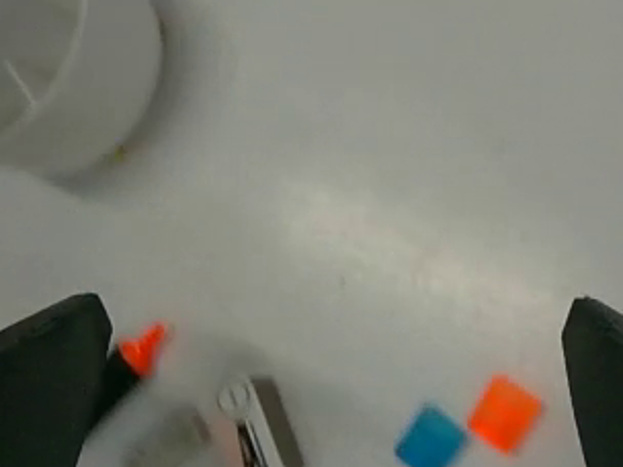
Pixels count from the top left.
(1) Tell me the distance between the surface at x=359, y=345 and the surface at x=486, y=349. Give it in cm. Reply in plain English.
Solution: Roughly 7.0 centimetres in a straight line.
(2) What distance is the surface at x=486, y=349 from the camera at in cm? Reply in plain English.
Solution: Close to 40.8 centimetres.
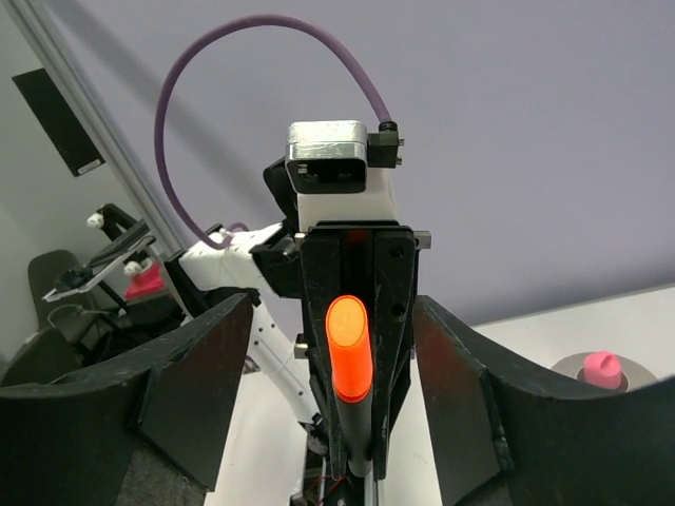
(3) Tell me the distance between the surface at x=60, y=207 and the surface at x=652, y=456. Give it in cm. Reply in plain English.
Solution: Roughly 283.2 centimetres in a straight line.
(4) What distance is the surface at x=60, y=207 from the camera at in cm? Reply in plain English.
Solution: Close to 232.3 centimetres.
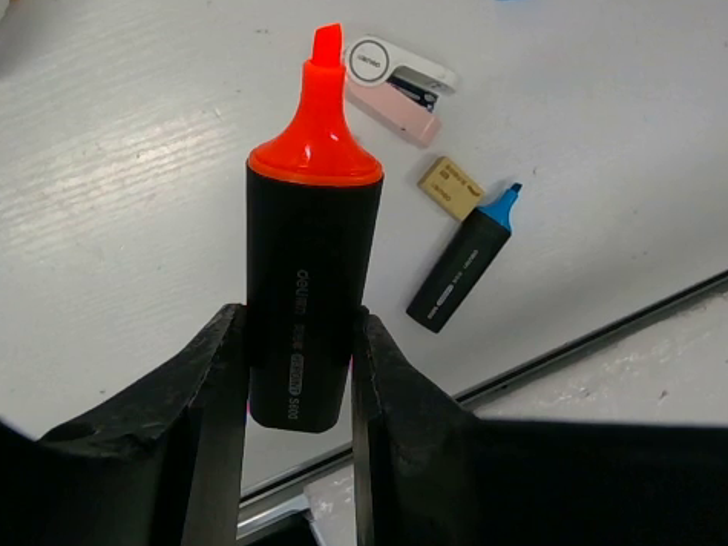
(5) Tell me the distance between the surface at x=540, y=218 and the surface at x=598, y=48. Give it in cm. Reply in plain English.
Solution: Roughly 10.6 centimetres in a straight line.
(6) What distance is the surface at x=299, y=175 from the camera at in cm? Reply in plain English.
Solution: Close to 11.5 centimetres.
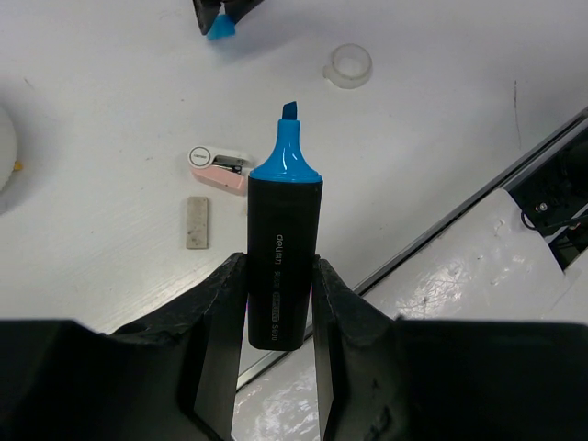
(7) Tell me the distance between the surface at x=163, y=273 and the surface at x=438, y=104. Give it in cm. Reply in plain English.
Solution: Roughly 38.3 centimetres in a straight line.
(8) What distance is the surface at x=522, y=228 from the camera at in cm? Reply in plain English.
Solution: Close to 42.8 centimetres.
